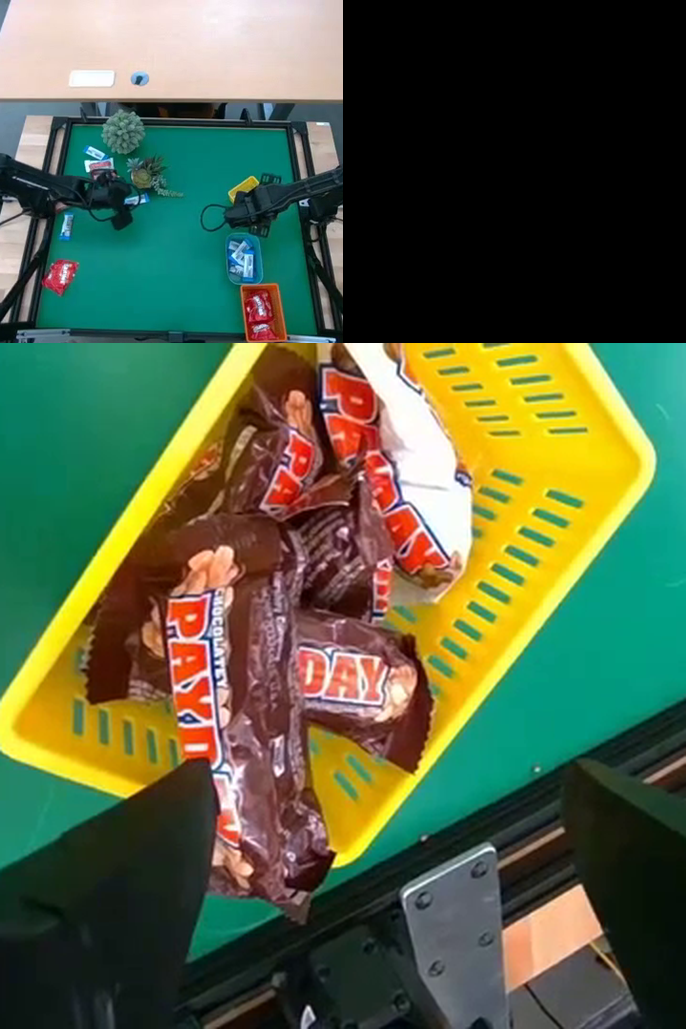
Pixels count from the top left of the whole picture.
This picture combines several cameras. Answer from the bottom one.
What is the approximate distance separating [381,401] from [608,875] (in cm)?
12.2

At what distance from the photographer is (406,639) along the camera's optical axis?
0.178 meters

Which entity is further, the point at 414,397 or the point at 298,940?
the point at 298,940

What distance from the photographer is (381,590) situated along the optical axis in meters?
0.167

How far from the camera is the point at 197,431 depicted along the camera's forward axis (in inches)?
4.68

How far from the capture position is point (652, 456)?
17.0cm

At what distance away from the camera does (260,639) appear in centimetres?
13.9

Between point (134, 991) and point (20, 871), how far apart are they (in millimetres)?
19

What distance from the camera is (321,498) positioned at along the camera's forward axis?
0.158 metres

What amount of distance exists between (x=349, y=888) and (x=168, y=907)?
206mm

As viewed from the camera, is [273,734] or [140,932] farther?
[273,734]

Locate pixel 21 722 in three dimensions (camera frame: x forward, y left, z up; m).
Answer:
(0.131, 0.068, -0.008)

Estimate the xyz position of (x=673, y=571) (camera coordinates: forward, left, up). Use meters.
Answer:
(0.281, -0.149, 0.052)

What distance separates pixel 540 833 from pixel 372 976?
117mm

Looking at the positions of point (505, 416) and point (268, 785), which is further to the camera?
point (505, 416)

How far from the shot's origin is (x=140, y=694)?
162 millimetres

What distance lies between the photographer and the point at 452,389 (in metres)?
0.186

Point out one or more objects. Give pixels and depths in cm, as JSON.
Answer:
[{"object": "yellow tray", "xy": [570, 485], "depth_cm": 18.5}]
